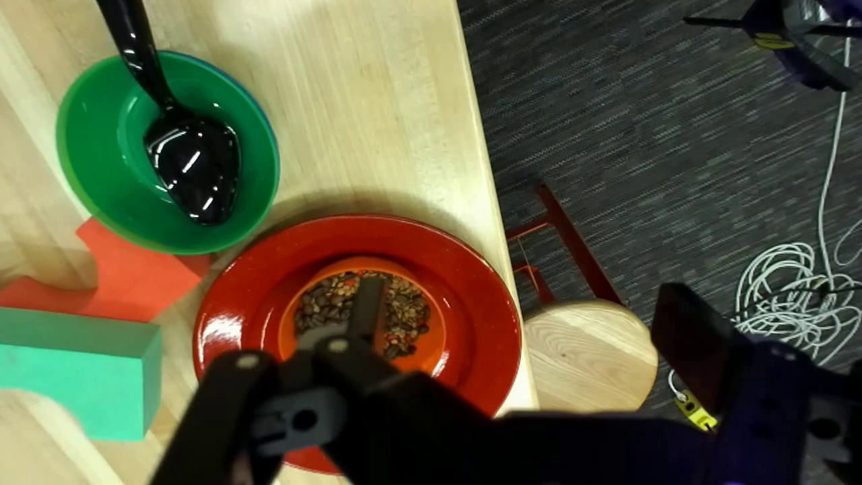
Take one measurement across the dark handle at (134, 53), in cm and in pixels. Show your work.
Real size ≈ 1.6 cm
Endpoints: (123, 59), (154, 45)
Apparent size = √((154 - 123)² + (59 - 45)²) = 34 px
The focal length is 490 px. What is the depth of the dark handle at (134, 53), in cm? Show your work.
Depth = focal length · real size / apparent size = 490 · 1.6 / 34 = 23.1 cm
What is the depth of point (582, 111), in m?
1.40
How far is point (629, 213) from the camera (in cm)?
155.1
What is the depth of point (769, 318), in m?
1.79
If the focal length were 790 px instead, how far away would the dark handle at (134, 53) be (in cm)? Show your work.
Depth = focal length · real size / apparent size = 790 · 1.6 / 34 = 37.2 cm
